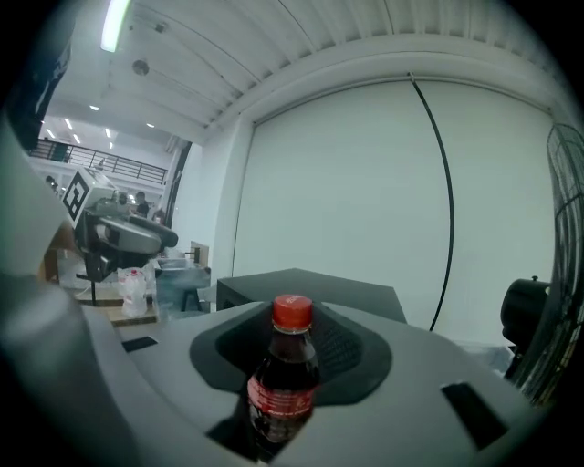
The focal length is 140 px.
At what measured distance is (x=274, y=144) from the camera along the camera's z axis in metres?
1.186

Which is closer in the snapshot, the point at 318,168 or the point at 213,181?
the point at 318,168

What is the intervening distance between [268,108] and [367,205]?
1454 mm

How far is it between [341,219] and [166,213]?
6.749m

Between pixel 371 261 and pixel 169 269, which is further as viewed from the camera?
pixel 169 269

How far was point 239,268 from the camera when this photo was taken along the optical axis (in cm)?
129.3

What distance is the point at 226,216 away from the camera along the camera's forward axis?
1274 mm

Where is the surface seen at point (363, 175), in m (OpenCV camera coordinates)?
(0.430, -0.352, 0.749)

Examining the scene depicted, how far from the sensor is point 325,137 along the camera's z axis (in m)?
0.902

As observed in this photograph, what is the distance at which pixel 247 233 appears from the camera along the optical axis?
1.261 meters

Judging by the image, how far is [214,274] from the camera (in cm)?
120.1

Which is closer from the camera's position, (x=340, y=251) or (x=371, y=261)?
(x=371, y=261)

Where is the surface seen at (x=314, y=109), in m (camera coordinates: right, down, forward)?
(0.190, -1.099, 0.974)

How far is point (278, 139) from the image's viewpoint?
116.3 cm

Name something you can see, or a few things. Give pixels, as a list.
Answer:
- clamped bottle (292, 358)

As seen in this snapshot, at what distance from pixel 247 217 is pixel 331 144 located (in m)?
0.954

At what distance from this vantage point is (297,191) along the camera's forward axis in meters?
0.992

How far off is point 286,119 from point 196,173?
1598 millimetres
